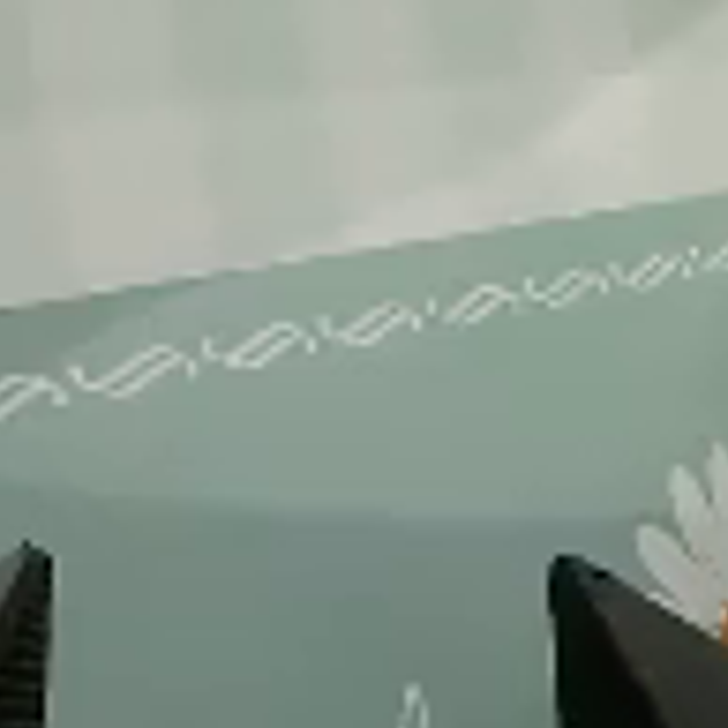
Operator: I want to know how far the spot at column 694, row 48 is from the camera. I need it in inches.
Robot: Approx. 20.7in.
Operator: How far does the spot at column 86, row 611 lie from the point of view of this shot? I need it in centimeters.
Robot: Approx. 37.9cm.
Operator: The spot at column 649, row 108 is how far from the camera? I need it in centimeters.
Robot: Approx. 51.0cm.
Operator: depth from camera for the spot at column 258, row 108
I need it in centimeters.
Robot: Approx. 42.4cm.
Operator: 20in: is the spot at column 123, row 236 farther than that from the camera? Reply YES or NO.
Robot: NO.
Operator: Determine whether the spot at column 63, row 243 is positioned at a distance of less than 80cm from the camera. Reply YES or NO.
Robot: YES.
